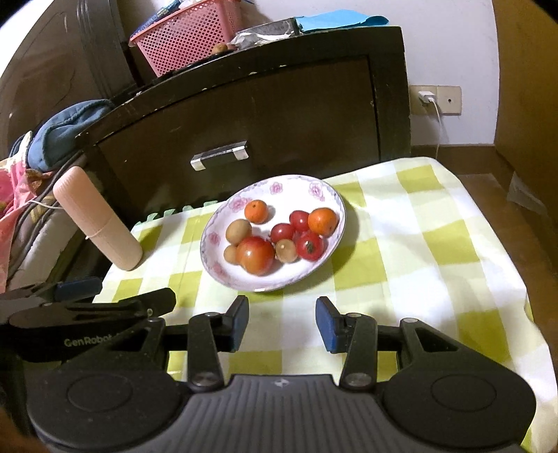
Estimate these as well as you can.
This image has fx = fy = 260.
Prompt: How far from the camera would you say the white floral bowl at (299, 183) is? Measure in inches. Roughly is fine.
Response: Roughly 14 in from the viewpoint.

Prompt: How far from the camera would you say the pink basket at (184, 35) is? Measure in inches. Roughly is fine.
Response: Roughly 16 in from the viewpoint.

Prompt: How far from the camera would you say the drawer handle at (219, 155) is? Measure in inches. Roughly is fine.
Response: Roughly 14 in from the viewpoint.

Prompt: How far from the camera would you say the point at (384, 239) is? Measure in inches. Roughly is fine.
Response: Roughly 11 in from the viewpoint.

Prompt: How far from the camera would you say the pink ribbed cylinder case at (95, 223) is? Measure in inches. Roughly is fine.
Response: Roughly 12 in from the viewpoint.

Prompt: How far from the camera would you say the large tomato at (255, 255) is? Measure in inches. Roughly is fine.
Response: Roughly 11 in from the viewpoint.

